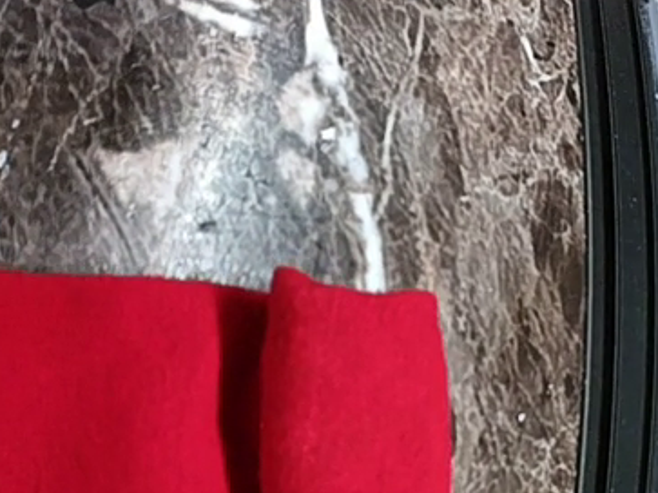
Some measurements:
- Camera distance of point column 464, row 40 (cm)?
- 15.0 centimeters from the camera.
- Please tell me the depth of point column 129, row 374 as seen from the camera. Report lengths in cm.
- I'd say 7.9 centimeters.
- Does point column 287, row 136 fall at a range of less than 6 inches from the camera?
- Yes
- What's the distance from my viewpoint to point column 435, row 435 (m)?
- Roughly 0.090 meters from the viewpoint.
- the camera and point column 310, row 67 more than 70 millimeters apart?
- Yes
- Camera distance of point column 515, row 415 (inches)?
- Estimated at 5.6 inches.
